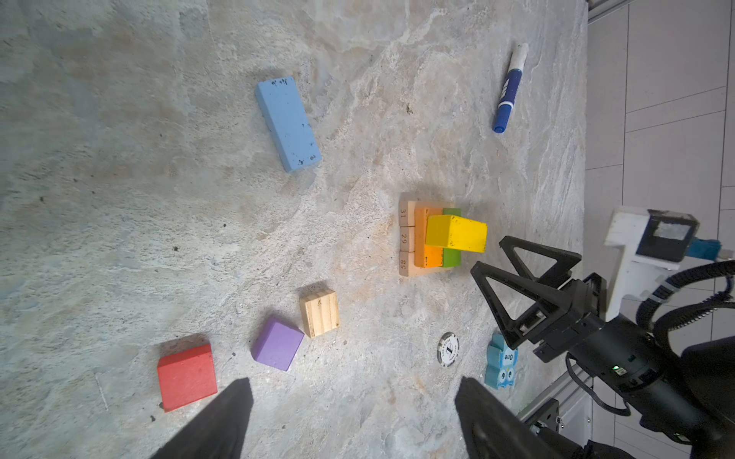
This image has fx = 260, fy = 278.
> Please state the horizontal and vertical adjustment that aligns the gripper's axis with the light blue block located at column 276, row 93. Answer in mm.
left by 55mm, then up by 96mm
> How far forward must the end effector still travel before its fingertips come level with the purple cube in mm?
83mm
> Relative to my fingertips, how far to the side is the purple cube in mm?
left by 60mm
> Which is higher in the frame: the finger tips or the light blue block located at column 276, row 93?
the light blue block located at column 276, row 93
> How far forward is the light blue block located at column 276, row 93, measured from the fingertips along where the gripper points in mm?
158mm
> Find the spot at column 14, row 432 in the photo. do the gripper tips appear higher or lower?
higher
